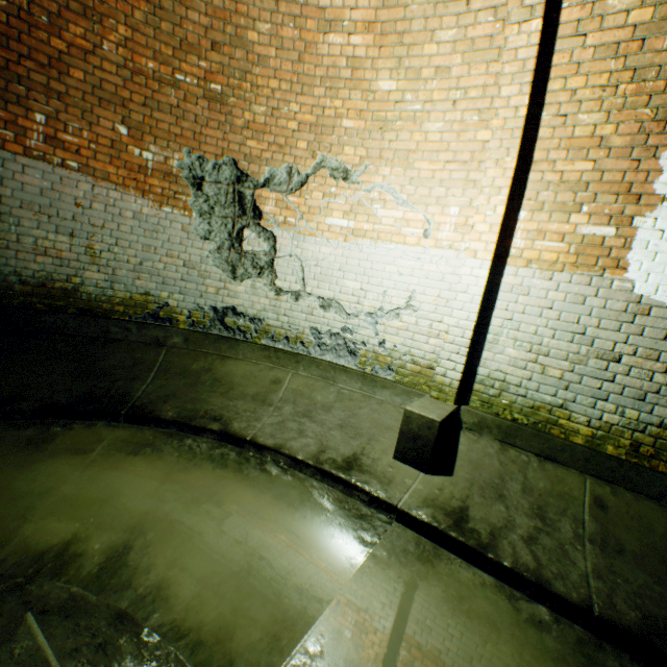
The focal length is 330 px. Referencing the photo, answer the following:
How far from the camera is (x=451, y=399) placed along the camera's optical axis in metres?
3.61

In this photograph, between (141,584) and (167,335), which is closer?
(141,584)

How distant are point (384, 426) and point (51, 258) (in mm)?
4321

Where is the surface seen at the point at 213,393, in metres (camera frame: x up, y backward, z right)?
(-0.70, -3.90, -1.41)

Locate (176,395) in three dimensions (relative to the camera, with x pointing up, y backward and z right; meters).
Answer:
(-0.69, -3.70, -1.74)

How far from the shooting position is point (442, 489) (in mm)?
2912

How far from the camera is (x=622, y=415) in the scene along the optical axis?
9.93ft

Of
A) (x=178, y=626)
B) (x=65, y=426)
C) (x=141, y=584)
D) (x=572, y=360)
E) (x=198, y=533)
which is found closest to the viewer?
(x=178, y=626)

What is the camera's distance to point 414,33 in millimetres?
3230

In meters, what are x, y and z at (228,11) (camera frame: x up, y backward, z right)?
(3.34, -3.46, -1.09)

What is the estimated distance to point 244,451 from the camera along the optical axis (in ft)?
10.3

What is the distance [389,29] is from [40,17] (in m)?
3.40

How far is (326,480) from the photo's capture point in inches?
115

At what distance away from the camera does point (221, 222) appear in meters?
4.43

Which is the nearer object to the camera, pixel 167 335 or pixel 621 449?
pixel 621 449

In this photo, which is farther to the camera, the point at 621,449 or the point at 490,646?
the point at 621,449

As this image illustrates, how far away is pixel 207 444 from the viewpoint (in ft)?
10.3

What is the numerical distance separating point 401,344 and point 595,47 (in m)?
3.10

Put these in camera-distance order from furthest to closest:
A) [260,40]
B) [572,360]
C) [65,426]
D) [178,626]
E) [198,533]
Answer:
1. [260,40]
2. [572,360]
3. [65,426]
4. [198,533]
5. [178,626]

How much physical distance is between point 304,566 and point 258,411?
1.91 metres

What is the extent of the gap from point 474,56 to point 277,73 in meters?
2.11

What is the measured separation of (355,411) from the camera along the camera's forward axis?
3889 millimetres

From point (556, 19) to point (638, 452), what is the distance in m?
3.76
